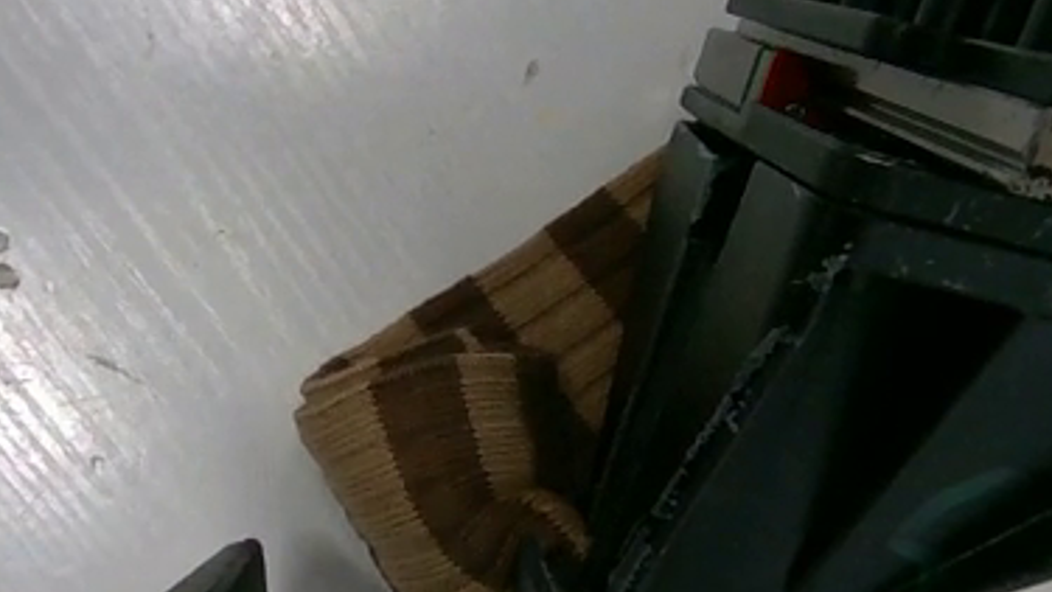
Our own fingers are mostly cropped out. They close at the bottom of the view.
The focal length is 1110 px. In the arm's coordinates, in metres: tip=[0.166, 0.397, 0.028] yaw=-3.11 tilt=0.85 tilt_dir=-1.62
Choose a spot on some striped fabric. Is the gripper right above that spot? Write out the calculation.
Striped fabric: pixel (450, 430)
Going straight down, the gripper lands at: (387, 572)
Offset right in the image ≈ 0.009 m
Offset up in the image ≈ 0.020 m
Image right, in the arm's axes = (cos(yaw), sin(yaw)) = (cos(-3.11), sin(-3.11)) = (-1.000, -0.032)
Image up, in the arm's axes = (-sin(yaw), cos(yaw)) = (0.032, -1.000)
Move = offset right · image right + offset up · image up = 0.009 · (-1.000, -0.032) + 0.020 · (0.032, -1.000) = (-0.008, -0.020) m
New position = tip + move = (0.166, 0.397) + (-0.008, -0.020) = (0.158, 0.377) m
Distance to move = √((-0.008)² + (-0.020)²) = 0.022 m
Lined up (within 0.02 m)? 0.022 ≥ 0.02, so no
